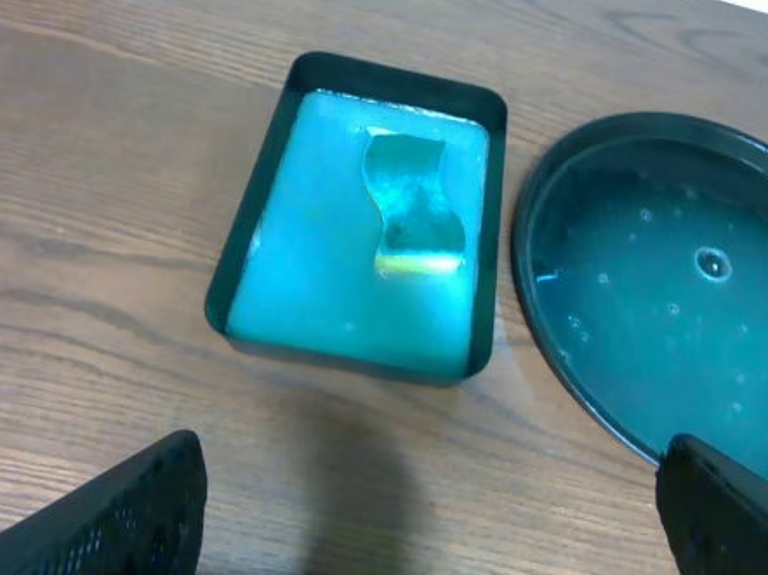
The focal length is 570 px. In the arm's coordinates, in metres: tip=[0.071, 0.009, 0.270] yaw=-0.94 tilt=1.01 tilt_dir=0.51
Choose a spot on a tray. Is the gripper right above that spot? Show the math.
Tray: pixel (530, 211)
Spot straight below the gripper: (343, 560)
Gap right in the image ≈ 0.135 m
Gap up in the image ≈ 0.266 m
Image right, in the arm's axes = (cos(yaw), sin(yaw)) = (cos(-0.94), sin(-0.94)) = (0.590, -0.808)
Image up, in the arm's axes = (-sin(yaw), cos(yaw)) = (0.808, 0.590)
Move = gap right × image right + gap up × image up = 0.135 × (0.590, -0.808) + 0.266 × (0.808, 0.590) = (0.295, 0.048) m
New position = tip + move = (0.071, 0.009) + (0.295, 0.048) = (0.366, 0.057) m
Distance to move = √(0.295² + 0.048²) = 0.299 m
Lined up (within 0.02 m)? 0.299 ≥ 0.02, so no
